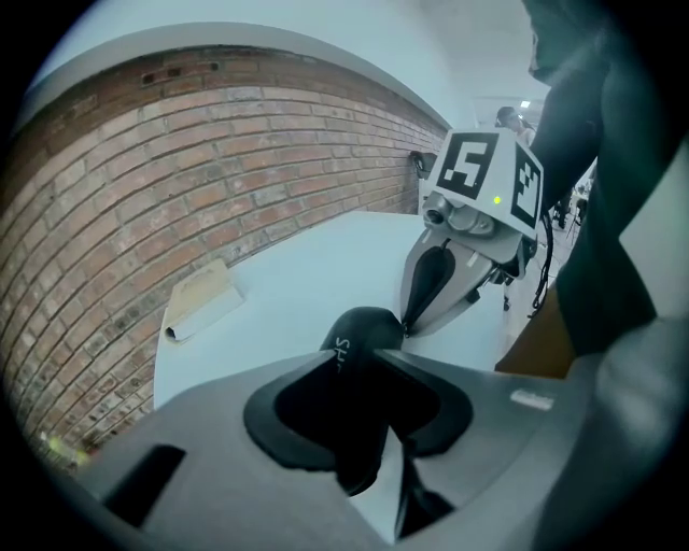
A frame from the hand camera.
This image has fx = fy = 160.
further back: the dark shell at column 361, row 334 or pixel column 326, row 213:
pixel column 326, row 213
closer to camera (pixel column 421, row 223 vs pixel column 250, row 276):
pixel column 250, row 276
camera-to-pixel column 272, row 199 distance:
48 cm
